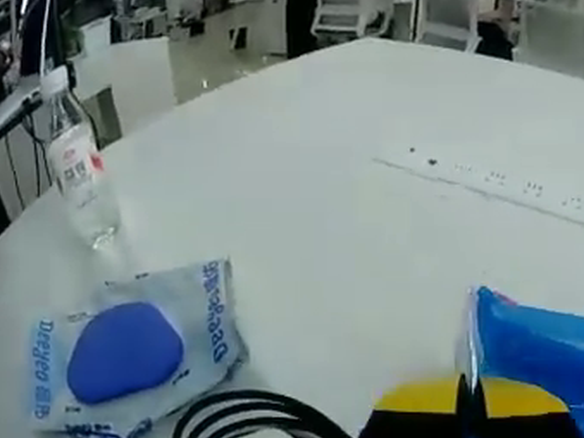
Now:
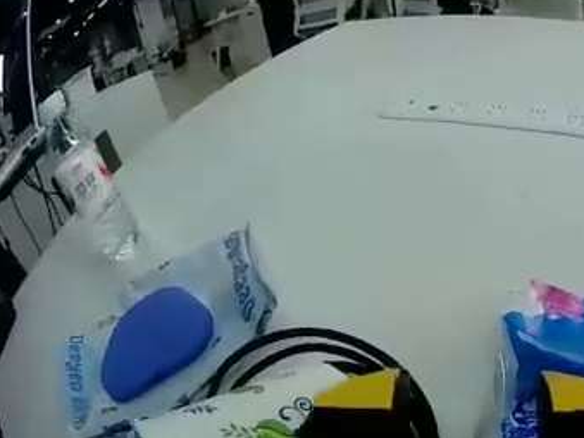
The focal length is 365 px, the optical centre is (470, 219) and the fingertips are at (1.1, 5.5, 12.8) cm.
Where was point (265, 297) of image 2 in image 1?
[237, 347]
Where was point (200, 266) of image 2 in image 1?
[177, 288]
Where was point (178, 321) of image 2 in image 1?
[149, 340]
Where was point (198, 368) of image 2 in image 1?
[165, 393]
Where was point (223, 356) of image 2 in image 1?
[190, 391]
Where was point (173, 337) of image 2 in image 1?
[142, 355]
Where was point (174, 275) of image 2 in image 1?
[150, 290]
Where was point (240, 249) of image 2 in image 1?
[218, 284]
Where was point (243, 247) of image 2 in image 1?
[221, 284]
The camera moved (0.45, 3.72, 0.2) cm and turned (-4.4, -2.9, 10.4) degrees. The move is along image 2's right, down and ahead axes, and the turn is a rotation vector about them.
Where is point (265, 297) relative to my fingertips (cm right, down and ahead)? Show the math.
Match in image 1: (237, 347)
Lens distortion: too large to triangulate
Depth: about 17.6 cm
Right of the camera: about -11.4 cm
Down from the camera: about 4.3 cm
Offset = (right, down, depth) - fingertips = (-11.4, 4.3, 17.6) - (1.1, 5.5, 12.8) = (-12.5, -1.2, 4.8) cm
Would closing now pinch that exact spot? no
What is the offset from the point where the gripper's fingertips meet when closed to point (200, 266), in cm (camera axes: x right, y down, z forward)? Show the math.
Match in image 1: (177, 288)
Lens distortion: too large to triangulate
Depth: about 21.4 cm
Right of the camera: about -20.0 cm
Down from the camera: about 3.5 cm
Offset = (right, down, depth) - fingertips = (-20.0, 3.5, 21.4) - (1.1, 5.5, 12.8) = (-21.1, -2.0, 8.6) cm
Would closing now pinch that exact spot? no
